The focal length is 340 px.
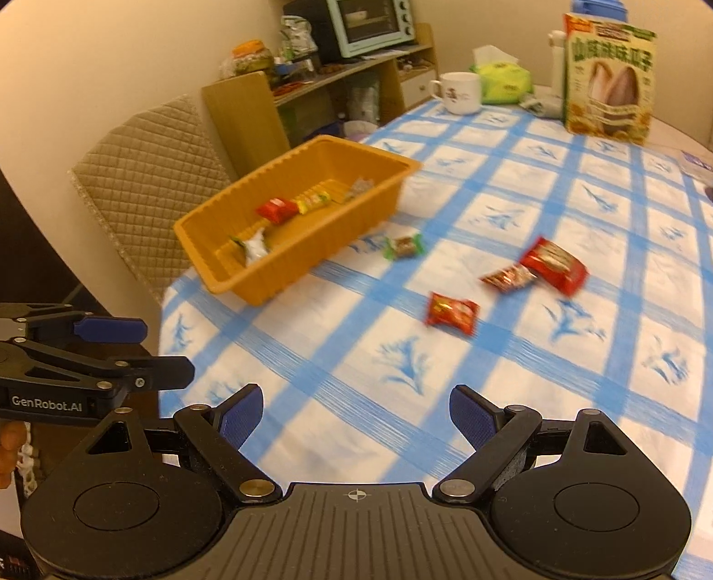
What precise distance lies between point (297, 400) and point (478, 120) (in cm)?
62.4

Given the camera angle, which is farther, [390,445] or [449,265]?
[449,265]

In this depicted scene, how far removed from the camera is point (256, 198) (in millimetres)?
476

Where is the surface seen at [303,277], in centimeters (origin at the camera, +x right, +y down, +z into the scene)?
(-6.0, -1.5, 38.5)

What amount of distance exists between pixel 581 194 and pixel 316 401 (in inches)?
16.87

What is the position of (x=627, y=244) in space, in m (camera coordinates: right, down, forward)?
(0.324, -0.060, 0.312)

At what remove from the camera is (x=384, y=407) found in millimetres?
260

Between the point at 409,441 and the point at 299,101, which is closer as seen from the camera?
the point at 409,441

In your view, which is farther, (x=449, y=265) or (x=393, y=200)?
(x=393, y=200)

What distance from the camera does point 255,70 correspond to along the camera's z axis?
0.958 meters

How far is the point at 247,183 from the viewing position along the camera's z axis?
462 millimetres

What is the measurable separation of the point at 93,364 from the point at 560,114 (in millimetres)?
794

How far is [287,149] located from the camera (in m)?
0.950

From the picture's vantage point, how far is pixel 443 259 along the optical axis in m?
0.357

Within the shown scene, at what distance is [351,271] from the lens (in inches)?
14.67

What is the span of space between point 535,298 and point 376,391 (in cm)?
17.5

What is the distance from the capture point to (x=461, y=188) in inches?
17.29

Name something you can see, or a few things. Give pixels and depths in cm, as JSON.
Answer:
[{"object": "orange tray", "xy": [284, 284], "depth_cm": 37.0}, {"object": "large red packet", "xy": [555, 264], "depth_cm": 28.3}, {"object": "green-wrapped snack", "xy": [403, 246], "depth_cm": 36.3}, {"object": "small red packet", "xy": [507, 278], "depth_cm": 30.1}]
